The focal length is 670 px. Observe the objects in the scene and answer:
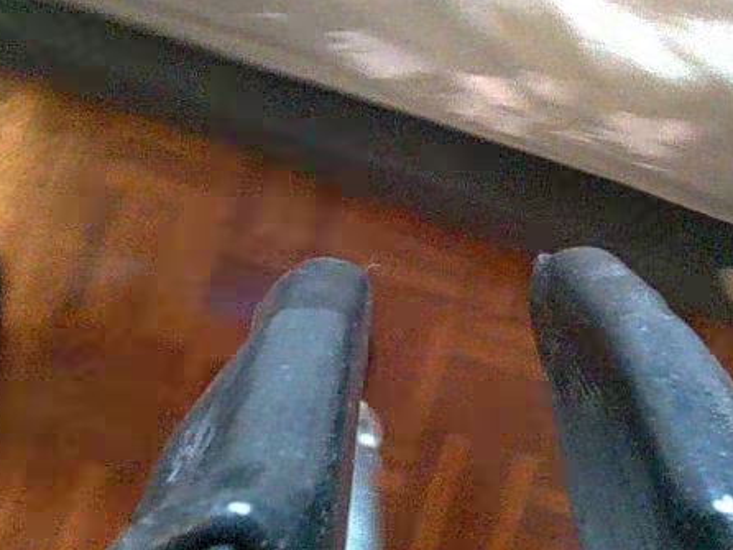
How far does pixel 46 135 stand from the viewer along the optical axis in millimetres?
678

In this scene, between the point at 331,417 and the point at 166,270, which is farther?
the point at 166,270

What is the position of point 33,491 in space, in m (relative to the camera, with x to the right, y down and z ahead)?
(-0.337, 0.220, 0.707)

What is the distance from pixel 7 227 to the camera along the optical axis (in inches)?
26.93

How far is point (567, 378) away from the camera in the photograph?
84mm

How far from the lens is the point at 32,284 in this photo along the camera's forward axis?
27.12 inches

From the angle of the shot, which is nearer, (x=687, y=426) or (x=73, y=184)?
(x=687, y=426)

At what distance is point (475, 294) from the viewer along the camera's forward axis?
0.704 metres

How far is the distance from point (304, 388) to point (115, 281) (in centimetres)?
67.4

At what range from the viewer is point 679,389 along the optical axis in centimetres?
6.1

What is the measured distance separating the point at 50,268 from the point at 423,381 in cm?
39.6

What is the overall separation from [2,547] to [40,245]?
309 millimetres

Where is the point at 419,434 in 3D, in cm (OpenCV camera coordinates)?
(5.8, 16.7, 69.7)

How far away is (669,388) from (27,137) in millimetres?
733

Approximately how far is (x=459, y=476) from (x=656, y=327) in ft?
2.203

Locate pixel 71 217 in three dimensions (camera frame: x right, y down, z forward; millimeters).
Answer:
(-296, -59, 685)

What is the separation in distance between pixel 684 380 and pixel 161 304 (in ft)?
2.219

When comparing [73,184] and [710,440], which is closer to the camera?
[710,440]

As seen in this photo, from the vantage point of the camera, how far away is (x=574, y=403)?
80 millimetres

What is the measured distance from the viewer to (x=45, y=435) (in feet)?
2.306

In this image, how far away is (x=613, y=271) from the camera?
0.277ft
